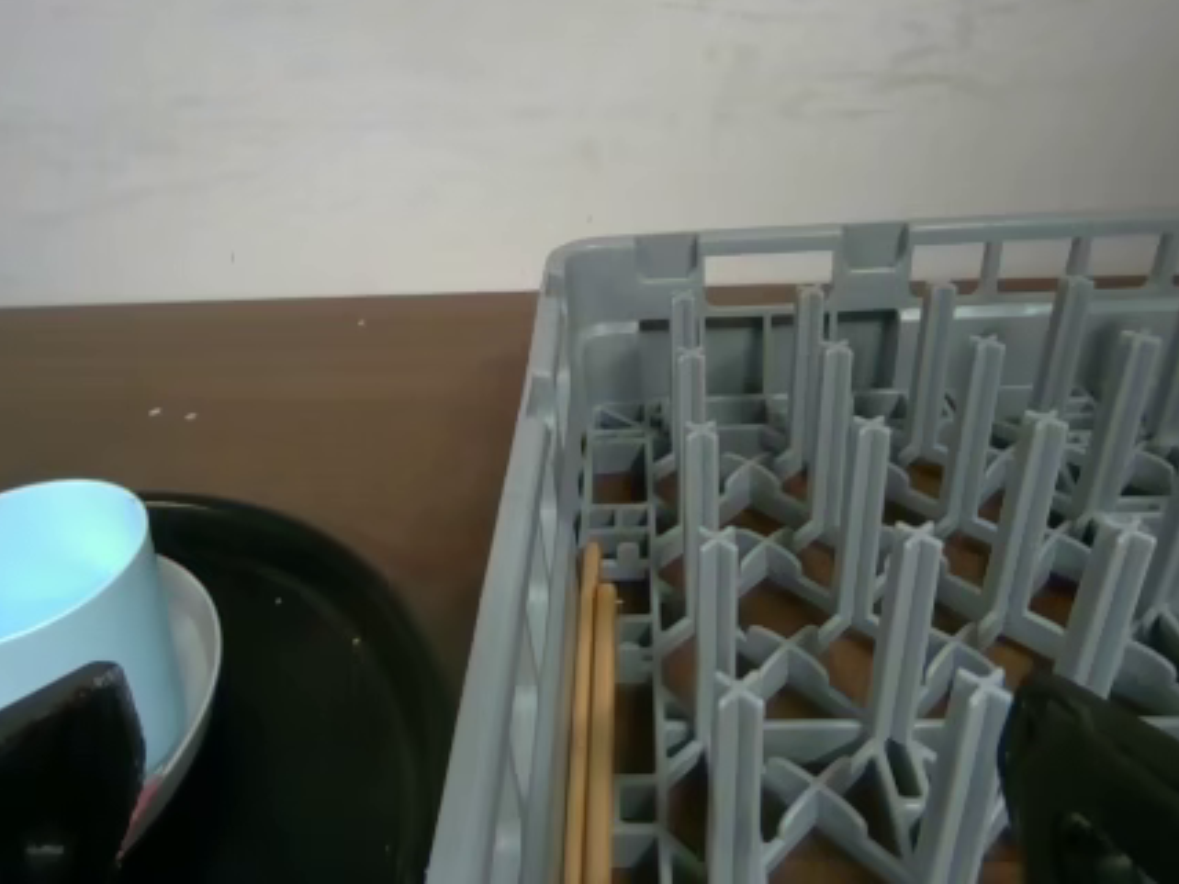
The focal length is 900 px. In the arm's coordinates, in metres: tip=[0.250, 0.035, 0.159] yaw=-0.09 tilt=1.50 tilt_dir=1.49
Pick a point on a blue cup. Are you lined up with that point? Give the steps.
Blue cup: at (9, 598)
Going straight down, the gripper lands: below the image
Gap right in the image ~ -0.185 m
Gap up in the image ~ 0.146 m
Image right, in the arm's axes = (cos(yaw), sin(yaw)) = (cos(-0.09), sin(-0.09)) = (0.996, -0.090)
Image up, in the arm's axes = (-sin(yaw), cos(yaw)) = (0.090, 0.996)
Move = gap right * image right + gap up * image up = -0.185 * (0.996, -0.090) + 0.146 * (0.090, 0.996) = (-0.171, 0.162) m
New position = tip + move = (0.250, 0.035) + (-0.171, 0.162) = (0.079, 0.197) m
Length of the move = sqrt((-0.171)**2 + 0.162**2) = 0.236 m
Lined up (within 0.02 m)? 0.236 >= 0.02, so no
